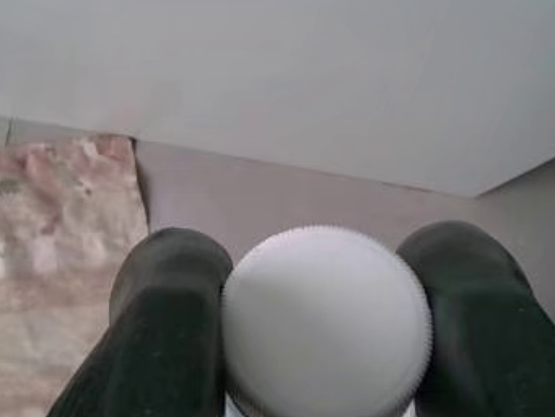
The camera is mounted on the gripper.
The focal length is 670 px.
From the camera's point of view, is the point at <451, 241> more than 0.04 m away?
Yes

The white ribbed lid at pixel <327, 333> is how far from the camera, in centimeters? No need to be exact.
About 8 cm from the camera.

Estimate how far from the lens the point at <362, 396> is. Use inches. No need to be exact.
Its depth is about 3 in.

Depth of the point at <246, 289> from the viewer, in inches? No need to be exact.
3 in, roughly.

